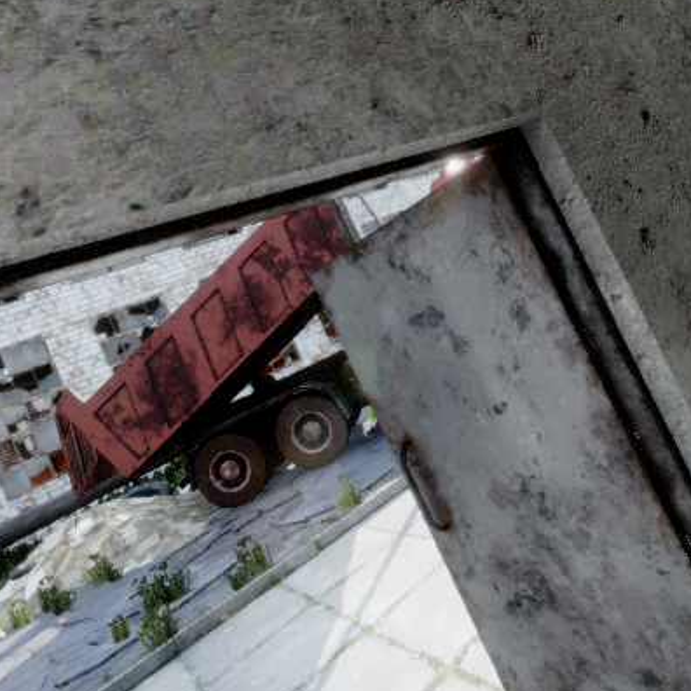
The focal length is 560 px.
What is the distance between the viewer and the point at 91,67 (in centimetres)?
105

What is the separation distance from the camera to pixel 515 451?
2124mm

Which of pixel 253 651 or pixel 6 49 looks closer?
pixel 6 49

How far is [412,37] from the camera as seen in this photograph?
1.42 metres

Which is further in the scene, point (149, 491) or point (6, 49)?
point (149, 491)

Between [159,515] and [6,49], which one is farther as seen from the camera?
[159,515]

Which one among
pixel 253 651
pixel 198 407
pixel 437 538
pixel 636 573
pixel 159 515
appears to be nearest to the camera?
pixel 636 573

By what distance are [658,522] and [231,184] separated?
1674mm

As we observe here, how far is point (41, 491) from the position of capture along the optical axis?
2172 centimetres

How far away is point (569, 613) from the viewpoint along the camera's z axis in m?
2.23

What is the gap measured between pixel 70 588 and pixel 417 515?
7242mm

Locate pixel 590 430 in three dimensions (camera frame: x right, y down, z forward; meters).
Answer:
(0.83, 0.28, 1.85)

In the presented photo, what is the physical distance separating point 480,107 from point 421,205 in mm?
569

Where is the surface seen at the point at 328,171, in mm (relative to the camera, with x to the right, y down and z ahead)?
(-36, -415, 1296)

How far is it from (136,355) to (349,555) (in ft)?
19.9

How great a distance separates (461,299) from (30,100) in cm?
146

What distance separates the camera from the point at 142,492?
13.6 meters

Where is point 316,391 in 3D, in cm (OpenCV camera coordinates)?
(-47, 78, 1042)

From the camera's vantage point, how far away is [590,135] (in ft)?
5.47

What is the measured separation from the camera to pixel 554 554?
7.13 ft

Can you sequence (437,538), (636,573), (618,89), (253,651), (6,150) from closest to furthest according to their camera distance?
(6,150) < (618,89) < (636,573) < (437,538) < (253,651)

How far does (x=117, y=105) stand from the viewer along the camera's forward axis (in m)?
1.06

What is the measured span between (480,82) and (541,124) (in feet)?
0.84
